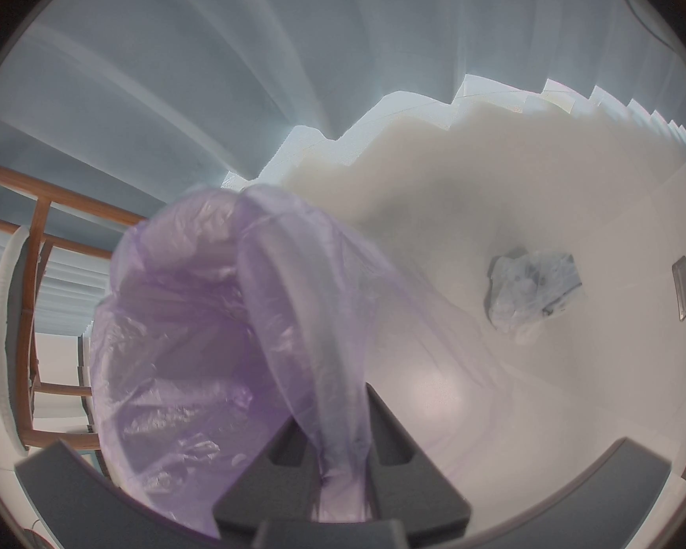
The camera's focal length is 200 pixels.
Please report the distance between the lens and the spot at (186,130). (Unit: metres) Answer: 0.227 m
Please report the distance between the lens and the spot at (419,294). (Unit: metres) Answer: 0.263 m
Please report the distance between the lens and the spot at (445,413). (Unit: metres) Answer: 0.221 m
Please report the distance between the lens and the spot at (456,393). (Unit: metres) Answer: 0.224 m
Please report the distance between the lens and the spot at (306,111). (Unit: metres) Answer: 0.294 m
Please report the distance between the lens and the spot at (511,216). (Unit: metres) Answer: 0.242 m
